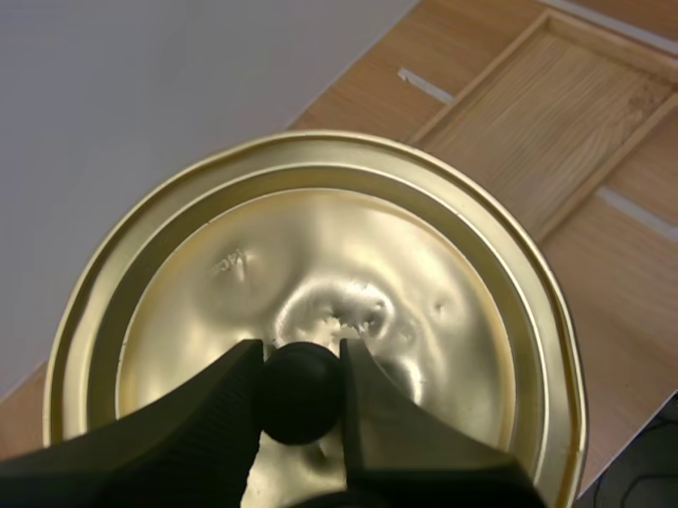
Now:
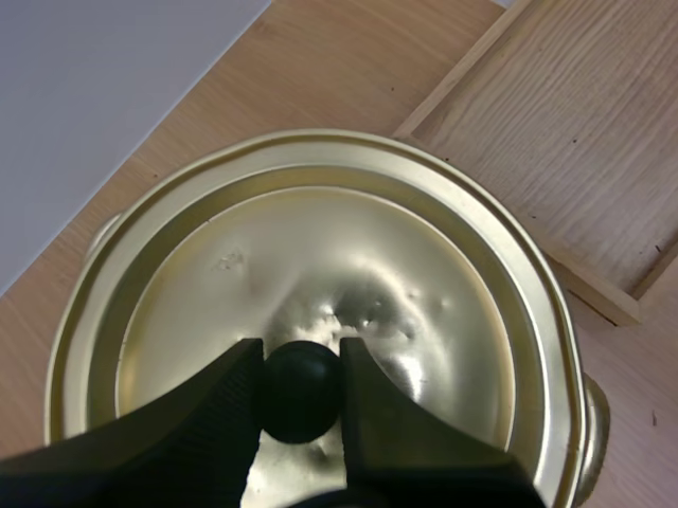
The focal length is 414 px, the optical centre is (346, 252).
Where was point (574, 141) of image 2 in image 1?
hidden
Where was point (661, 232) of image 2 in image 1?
hidden
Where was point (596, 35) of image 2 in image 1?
[514, 152]
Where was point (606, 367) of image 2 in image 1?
hidden
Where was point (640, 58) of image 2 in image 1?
[538, 166]
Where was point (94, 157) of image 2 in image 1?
hidden
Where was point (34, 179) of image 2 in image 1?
hidden
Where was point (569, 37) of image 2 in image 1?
[499, 153]
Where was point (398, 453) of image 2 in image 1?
on the gripper
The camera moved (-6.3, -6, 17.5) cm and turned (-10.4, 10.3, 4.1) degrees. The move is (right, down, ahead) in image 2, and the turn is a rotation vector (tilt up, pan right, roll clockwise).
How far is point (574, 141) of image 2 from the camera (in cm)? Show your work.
Same point in image 1: hidden, so can't triangulate
Depth by eye ≈ 23.3 cm
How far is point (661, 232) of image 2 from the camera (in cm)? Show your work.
Same point in image 1: hidden, so can't triangulate
Depth by eye ≈ 21.6 cm
